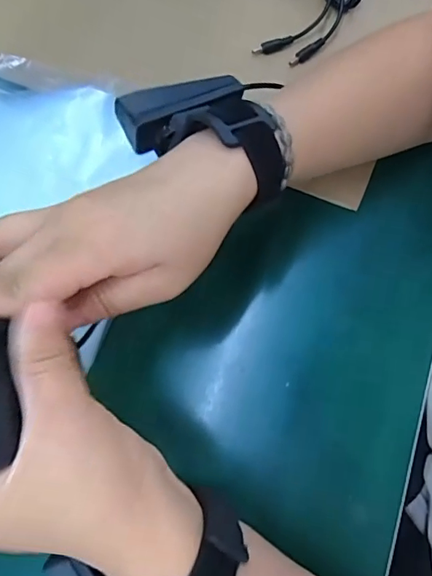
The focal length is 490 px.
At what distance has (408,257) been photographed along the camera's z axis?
1.086 ft

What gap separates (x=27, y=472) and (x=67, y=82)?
0.298m

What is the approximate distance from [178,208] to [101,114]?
0.199 meters

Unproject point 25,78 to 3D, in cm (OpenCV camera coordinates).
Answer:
(-14.6, -16.5, 39.2)

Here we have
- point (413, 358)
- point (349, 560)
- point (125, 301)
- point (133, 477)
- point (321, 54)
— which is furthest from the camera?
point (321, 54)

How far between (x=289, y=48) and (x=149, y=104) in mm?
169

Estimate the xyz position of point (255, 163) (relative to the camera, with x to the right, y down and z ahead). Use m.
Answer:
(0.021, -0.064, 0.242)

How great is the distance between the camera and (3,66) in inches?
15.58

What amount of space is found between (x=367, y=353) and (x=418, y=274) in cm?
6.6

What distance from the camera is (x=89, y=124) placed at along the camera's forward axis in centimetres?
37.7

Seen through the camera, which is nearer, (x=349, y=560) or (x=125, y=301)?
(x=125, y=301)

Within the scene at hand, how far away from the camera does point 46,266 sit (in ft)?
0.690

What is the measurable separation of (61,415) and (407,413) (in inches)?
8.82

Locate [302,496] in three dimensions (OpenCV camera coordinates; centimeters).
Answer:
(5.6, 12.9, 31.3)

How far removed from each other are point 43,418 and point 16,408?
1.1cm

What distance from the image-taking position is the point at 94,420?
20.4 cm

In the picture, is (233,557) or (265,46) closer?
(233,557)

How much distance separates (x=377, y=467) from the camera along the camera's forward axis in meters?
0.313

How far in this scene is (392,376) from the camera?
1.069 ft

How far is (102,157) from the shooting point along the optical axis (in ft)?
1.217

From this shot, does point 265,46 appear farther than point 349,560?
Yes

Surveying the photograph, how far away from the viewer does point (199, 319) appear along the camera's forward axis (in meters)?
0.343

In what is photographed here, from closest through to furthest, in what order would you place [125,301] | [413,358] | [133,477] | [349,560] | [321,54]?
[133,477] < [125,301] < [349,560] < [413,358] < [321,54]
